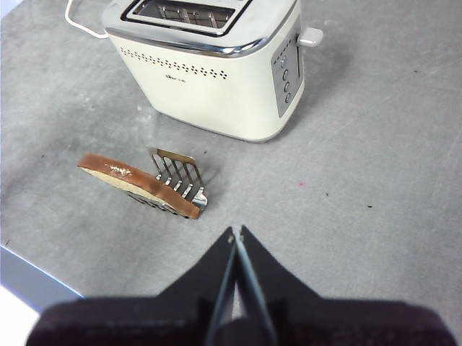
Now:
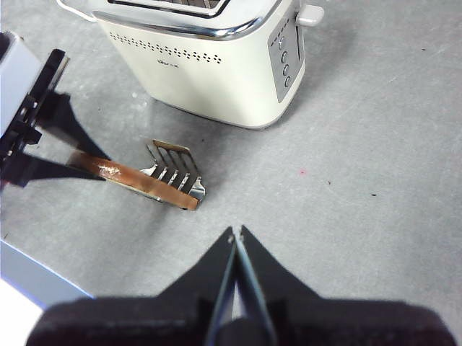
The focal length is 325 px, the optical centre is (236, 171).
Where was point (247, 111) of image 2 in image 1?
[249, 125]
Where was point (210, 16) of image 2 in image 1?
[218, 35]
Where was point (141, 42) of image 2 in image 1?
[151, 58]
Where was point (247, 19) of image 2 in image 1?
[253, 39]
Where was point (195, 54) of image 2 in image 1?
[203, 70]
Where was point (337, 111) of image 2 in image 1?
[334, 127]
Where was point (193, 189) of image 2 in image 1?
[195, 199]
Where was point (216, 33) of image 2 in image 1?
[223, 51]
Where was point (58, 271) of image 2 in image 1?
[59, 277]
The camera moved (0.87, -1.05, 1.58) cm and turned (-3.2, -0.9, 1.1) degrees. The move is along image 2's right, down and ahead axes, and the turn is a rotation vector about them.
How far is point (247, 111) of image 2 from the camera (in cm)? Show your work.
Match in image 1: (249, 125)
Lens distortion: small
Without the rotation = (249, 125) rotated by (3.2, 0.9, -1.1) degrees = (253, 106)
Parallax in x = 253 - 247 = 6 px, too small to triangulate
Depth ≈ 42.3 cm
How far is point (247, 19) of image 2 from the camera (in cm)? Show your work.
Match in image 1: (253, 39)
Lens distortion: small
Without the rotation = (253, 39) rotated by (3.2, 0.9, -1.1) degrees = (256, 17)
Parallax in x = 256 - 247 = 9 px, too small to triangulate
Depth ≈ 31.8 cm
